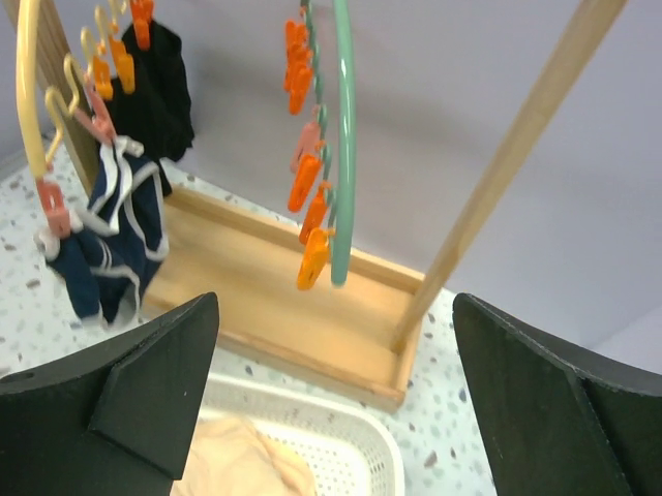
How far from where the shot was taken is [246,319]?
0.659 metres

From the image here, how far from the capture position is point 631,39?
414 mm

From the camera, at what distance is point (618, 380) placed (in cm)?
7.6

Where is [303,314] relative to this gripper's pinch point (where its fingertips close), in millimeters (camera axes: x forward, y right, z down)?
(532, -58, 83)

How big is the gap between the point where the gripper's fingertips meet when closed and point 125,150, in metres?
0.392

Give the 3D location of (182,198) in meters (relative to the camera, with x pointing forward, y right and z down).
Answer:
(0.756, -0.292, -0.103)

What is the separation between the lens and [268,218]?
747 millimetres

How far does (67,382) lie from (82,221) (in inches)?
14.87

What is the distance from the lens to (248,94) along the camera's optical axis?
652 mm

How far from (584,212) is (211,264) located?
59.0cm

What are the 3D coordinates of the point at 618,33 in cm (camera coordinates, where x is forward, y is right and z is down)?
(41.5, 28.8, -22.8)

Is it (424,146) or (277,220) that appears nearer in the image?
(424,146)

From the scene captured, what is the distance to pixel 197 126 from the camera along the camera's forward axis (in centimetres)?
74.9

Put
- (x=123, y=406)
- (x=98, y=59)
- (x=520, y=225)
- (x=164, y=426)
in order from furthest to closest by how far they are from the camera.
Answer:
(x=520, y=225) > (x=98, y=59) > (x=164, y=426) > (x=123, y=406)

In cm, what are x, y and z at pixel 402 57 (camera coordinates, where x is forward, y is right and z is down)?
(51.6, 8.1, -25.1)

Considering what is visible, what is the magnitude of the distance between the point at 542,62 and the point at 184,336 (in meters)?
0.500

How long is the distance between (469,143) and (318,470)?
0.489 meters

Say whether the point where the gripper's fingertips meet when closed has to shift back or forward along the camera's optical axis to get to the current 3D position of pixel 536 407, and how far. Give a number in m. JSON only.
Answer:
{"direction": "back", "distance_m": 0.062}

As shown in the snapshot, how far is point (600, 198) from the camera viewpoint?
53.7cm

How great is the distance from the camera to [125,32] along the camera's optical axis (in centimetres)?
54.0

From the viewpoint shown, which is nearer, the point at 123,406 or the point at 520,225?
the point at 123,406

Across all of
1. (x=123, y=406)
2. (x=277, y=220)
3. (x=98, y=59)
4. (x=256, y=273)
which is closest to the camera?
(x=123, y=406)

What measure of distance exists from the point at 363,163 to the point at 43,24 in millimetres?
433

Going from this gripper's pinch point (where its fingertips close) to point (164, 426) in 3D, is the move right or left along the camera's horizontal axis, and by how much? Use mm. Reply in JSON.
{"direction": "left", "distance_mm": 43}

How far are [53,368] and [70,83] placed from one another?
366mm

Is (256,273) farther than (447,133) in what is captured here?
Yes

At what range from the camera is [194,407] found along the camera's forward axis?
0.126 meters
